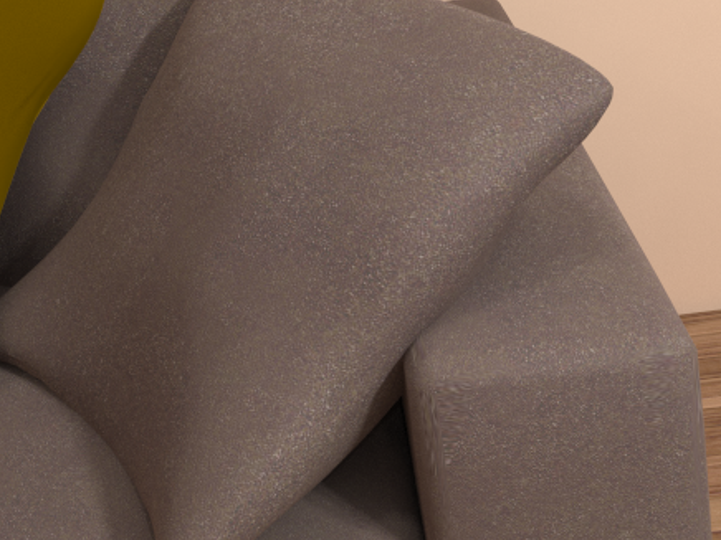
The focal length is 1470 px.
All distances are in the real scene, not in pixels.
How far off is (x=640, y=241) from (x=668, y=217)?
0.07 m

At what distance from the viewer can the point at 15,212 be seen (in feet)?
6.53

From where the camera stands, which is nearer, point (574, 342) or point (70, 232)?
point (574, 342)

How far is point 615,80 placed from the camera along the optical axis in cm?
276

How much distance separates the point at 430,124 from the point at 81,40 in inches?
22.5

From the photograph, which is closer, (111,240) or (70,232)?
(111,240)

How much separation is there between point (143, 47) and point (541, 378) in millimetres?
830

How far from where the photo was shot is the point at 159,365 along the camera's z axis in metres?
1.51

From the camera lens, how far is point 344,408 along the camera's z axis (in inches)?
55.0

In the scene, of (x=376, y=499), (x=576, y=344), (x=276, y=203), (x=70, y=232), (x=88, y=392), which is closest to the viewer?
(x=576, y=344)

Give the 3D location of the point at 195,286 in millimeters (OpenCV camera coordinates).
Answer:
(-166, 17, 1478)

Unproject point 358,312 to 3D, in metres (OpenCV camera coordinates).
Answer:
(0.00, 0.04, 1.38)

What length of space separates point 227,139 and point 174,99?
16 centimetres

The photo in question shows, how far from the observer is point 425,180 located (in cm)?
138

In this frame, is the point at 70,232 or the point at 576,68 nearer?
the point at 576,68

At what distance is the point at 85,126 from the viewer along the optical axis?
76.1 inches

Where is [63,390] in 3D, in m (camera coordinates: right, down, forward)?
(-0.35, 0.14, 1.71)

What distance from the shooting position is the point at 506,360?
1.35m

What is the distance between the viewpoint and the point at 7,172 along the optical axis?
1788 millimetres

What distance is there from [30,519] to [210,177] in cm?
41

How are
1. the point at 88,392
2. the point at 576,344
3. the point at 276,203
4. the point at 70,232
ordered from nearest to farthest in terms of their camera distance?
the point at 576,344 → the point at 276,203 → the point at 88,392 → the point at 70,232

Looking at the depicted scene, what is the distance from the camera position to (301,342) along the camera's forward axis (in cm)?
139

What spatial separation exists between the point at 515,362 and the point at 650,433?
0.45 ft
